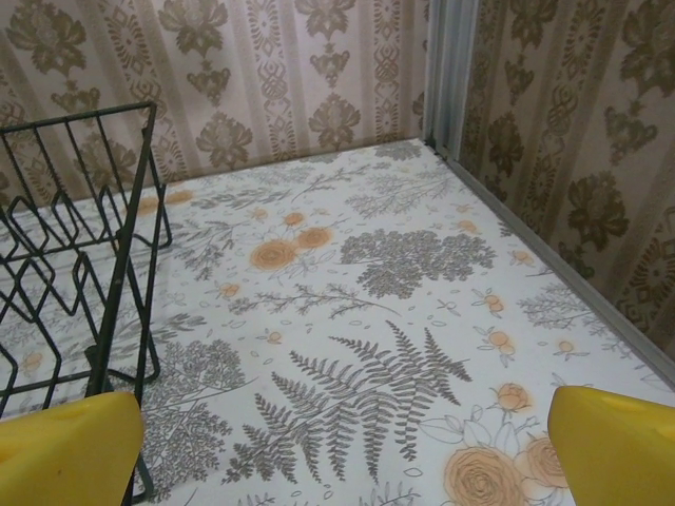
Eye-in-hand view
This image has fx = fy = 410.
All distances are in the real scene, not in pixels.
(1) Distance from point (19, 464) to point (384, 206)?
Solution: It comes to 14.8 inches.
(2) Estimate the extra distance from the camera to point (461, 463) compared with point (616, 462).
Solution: Around 5.9 inches deeper.
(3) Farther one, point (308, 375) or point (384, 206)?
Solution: Point (384, 206) lies farther out.
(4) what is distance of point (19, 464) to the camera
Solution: Looks like 2.4 inches.
